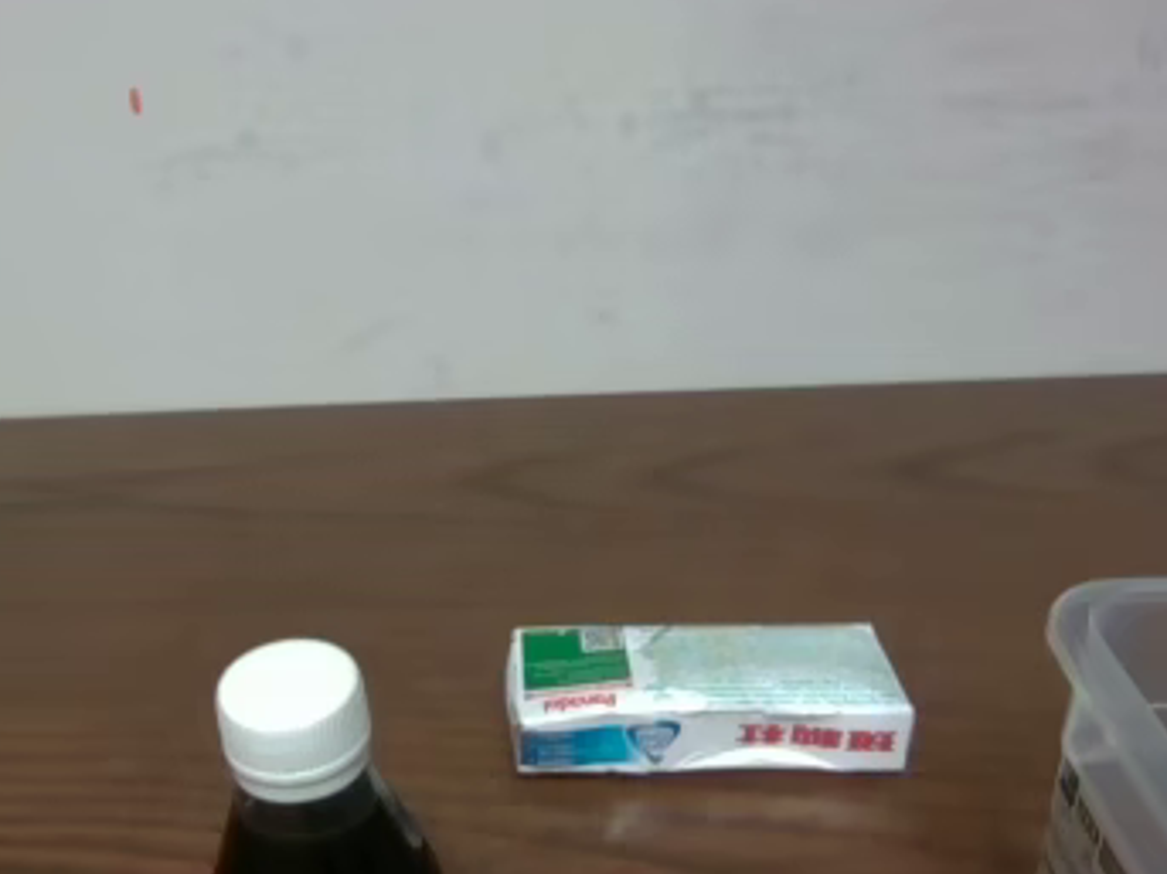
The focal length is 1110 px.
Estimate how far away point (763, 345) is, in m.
0.58
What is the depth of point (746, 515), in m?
0.48
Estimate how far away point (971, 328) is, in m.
0.56
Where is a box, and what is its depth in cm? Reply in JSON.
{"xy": [634, 698], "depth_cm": 33.5}
